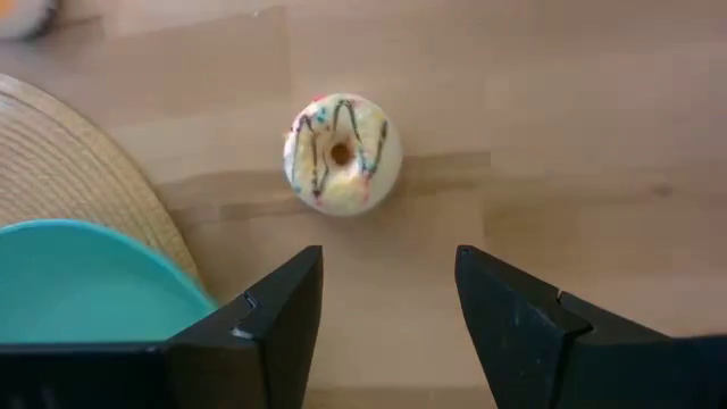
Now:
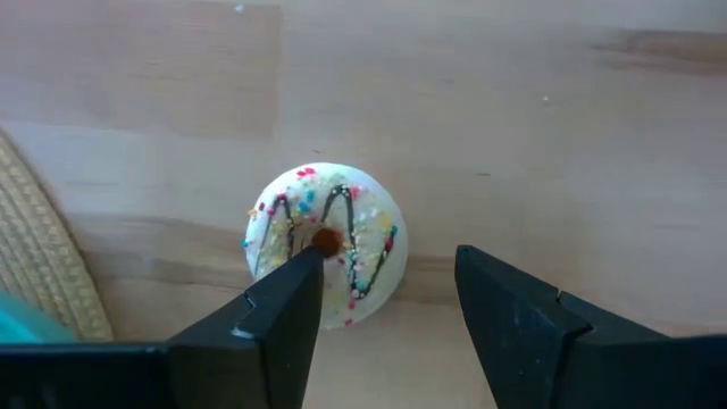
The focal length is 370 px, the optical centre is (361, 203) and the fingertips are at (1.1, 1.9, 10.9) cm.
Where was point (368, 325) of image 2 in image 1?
[379, 217]
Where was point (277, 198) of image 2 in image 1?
[301, 118]
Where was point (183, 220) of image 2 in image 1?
[237, 170]
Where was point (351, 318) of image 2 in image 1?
[368, 194]
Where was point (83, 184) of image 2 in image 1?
[164, 161]
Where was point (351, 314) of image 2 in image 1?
[367, 190]
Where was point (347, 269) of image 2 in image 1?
[358, 160]
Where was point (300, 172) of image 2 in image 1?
[314, 99]
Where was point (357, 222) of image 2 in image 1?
[358, 121]
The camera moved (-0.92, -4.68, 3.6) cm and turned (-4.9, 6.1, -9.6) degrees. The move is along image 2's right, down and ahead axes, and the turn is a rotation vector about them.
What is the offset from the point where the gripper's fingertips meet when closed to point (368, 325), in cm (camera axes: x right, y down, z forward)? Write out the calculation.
Same point in image 1: (379, 217)
Lens distortion: small
With the camera's turn undone = (379, 217) rotated by (4.9, -6.1, 9.6) degrees = (340, 185)
Parallax in y = 185 - 325 = -140 px
Pixels from centre = 185 - 203 = -18 px
Depth = (focal length * move down - pixels from centre * move ahead) / parallax = (370 * (-4.68) - (-18) * 3.6) / (-140) = (-1731.6 - (-64.8)) / (-140) = -1666.8 / (-140) = 11.9 cm
Right of the camera = (x - centre x) * depth / focal length = (368 - 361) * 11.9 / 370 = 0.2 cm
Down from the camera = (y - centre y) * depth / focal length = (325 - 203) * 11.9 / 370 = 3.9 cm
From the fingertips = (right, down, depth) - fingertips = (0.2, 3.9, 11.9) - (1.1, 1.9, 10.9) = (-0.9, 2.0, 1.0) cm
Between the fingers? no
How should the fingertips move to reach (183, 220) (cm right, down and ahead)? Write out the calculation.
Same point in image 1: (237, 170)
Lens distortion: small
With the camera's turn undone = (237, 170) rotated by (4.9, -6.1, 9.6) degrees = (200, 111)
Parallax in y = 111 - 220 = -109 px
Pixels from centre = 111 - 203 = -92 px
Depth = (focal length * move down - pixels from centre * move ahead) / parallax = (370 * (-4.68) - (-92) * 3.6) / (-109) = (-1731.6 - (-331.2)) / (-109) = -1400.4 / (-109) = 12.8 cm
Right of the camera = (x - centre x) * depth / focal length = (183 - 361) * 12.8 / 370 = -6.2 cm
Down from the camera = (y - centre y) * depth / focal length = (220 - 203) * 12.8 / 370 = 0.6 cm
From the fingertips = (right, down, depth) - fingertips = (-6.2, 0.6, 12.8) - (1.1, 1.9, 10.9) = (-7.3, -1.3, 1.9) cm
Between the fingers? no
